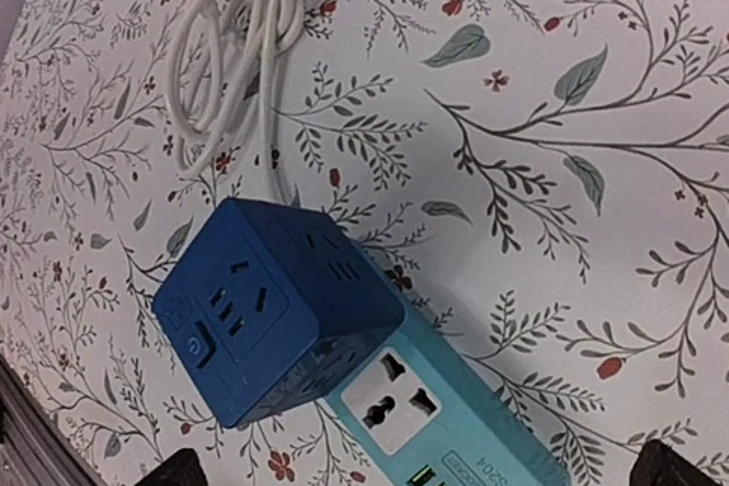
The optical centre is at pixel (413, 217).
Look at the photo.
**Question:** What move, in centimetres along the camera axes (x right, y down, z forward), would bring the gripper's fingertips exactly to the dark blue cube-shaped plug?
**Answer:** (-4.5, -2.4, 5.9)

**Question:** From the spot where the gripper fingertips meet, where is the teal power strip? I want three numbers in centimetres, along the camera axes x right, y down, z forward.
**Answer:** (1.8, 3.9, 8.7)

